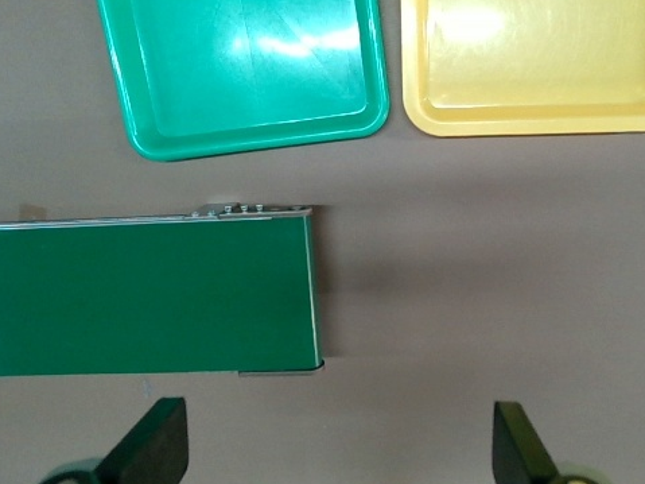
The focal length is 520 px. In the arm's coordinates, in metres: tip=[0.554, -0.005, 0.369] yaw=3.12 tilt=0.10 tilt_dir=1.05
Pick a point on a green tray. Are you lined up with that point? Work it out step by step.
Green tray: at (239, 7)
Going straight down, the gripper lands at: (382, 208)
Gap right in the picture ≈ -0.132 m
Gap up in the picture ≈ 0.194 m
Picture right, in the arm's axes = (cos(yaw), sin(yaw)) = (cos(3.12), sin(3.12)) = (-1.000, 0.022)
Picture up, in the arm's axes = (-sin(yaw), cos(yaw)) = (-0.022, -1.000)
Move = gap right × picture right + gap up × picture up = -0.132 × (-1.000, 0.022) + 0.194 × (-0.022, -1.000) = (0.128, -0.197) m
New position = tip + move = (0.554, -0.005) + (0.128, -0.197) = (0.682, -0.202) m
Length of the move = √(0.128² + (-0.197)²) = 0.235 m
Lined up (within 0.02 m)? 0.235 ≥ 0.02, so no
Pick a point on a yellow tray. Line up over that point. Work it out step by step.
Yellow tray: at (554, 12)
Going straight down, the gripper lands at: (382, 208)
Gap right in the picture ≈ 0.161 m
Gap up in the picture ≈ 0.183 m
Picture right, in the arm's axes = (cos(yaw), sin(yaw)) = (cos(3.12), sin(3.12)) = (-1.000, 0.022)
Picture up, in the arm's axes = (-sin(yaw), cos(yaw)) = (-0.022, -1.000)
Move = gap right × picture right + gap up × picture up = 0.161 × (-1.000, 0.022) + 0.183 × (-0.022, -1.000) = (-0.165, -0.179) m
New position = tip + move = (0.554, -0.005) + (-0.165, -0.179) = (0.389, -0.184) m
Length of the move = √((-0.165)² + (-0.179)²) = 0.243 m
Lined up before moving (within 0.02 m)? 0.243 ≥ 0.02, so no
